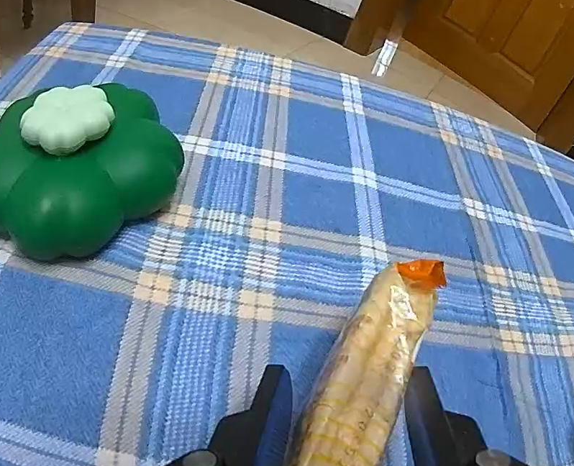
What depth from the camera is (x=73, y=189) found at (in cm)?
14.6

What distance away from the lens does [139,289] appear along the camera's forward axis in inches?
6.09

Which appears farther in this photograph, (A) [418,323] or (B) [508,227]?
(B) [508,227]

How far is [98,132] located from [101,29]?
176mm

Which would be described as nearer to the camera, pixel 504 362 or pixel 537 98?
pixel 504 362

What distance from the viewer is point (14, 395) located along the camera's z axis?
0.385 ft

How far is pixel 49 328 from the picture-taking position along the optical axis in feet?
0.45

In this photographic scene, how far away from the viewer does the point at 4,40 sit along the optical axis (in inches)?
50.17

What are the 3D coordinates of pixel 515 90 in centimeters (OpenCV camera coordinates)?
(95.8, -63.5, 165.8)

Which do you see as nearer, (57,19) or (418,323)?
(418,323)

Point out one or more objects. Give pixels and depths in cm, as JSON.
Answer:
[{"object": "blue checked tablecloth", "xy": [286, 192], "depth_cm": 20.6}, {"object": "green clover-shaped box", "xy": [70, 178], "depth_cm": 14.7}]

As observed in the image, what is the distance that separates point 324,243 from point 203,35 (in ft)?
5.10

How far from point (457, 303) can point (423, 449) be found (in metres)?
0.12

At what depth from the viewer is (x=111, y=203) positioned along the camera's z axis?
0.506ft

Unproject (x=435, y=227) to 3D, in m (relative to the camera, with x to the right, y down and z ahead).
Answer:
(0.074, -0.003, 0.213)

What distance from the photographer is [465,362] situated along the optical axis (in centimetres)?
16.3

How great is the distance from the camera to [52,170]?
0.480 feet

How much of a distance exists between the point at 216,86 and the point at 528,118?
1.82 m
